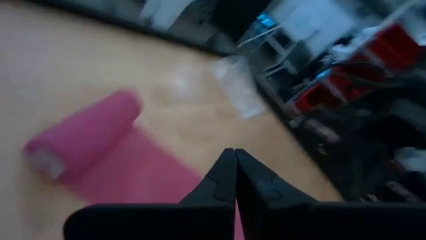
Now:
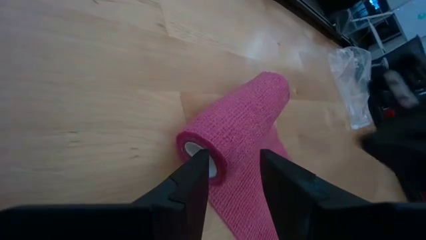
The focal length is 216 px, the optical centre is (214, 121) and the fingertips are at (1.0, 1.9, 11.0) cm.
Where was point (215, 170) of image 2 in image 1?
[64, 166]
